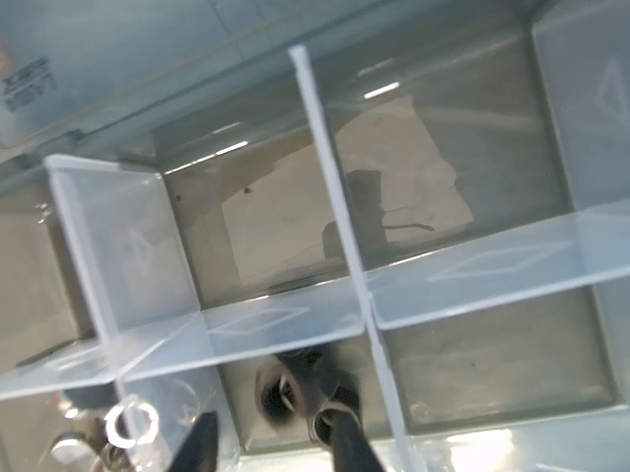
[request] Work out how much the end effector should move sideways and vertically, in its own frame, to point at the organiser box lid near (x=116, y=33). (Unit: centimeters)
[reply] The gripper should go 6.7 centimeters left and 9.6 centimeters up.
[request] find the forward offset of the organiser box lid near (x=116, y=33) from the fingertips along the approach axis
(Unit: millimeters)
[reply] I'd say 109 millimeters.
